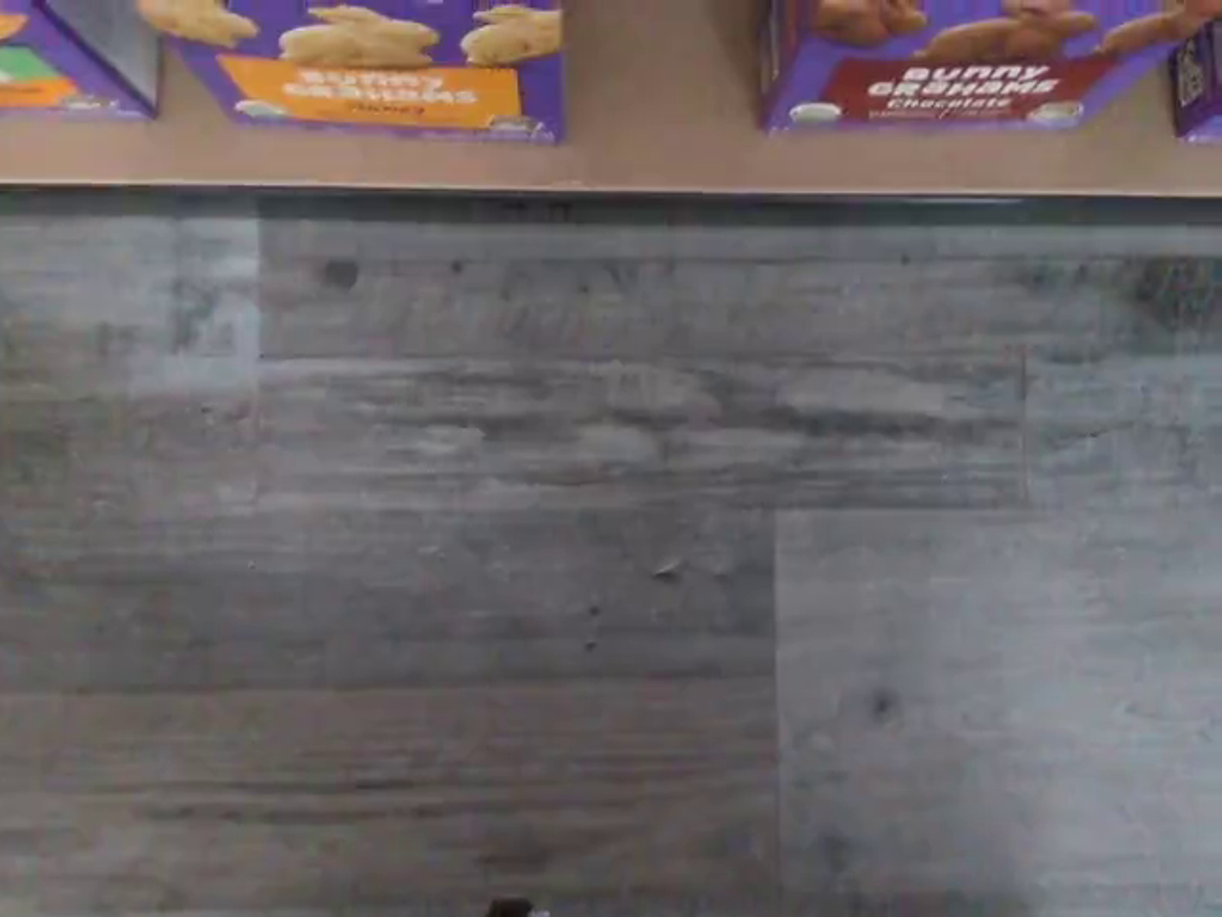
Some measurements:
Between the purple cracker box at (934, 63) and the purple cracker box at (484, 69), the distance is 6.4 in.
